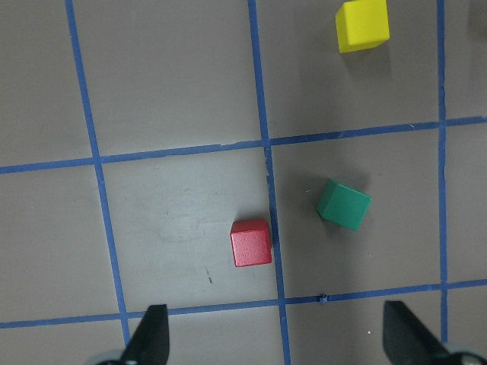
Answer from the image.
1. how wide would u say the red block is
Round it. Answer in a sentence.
The true width of the red block is 5 cm.
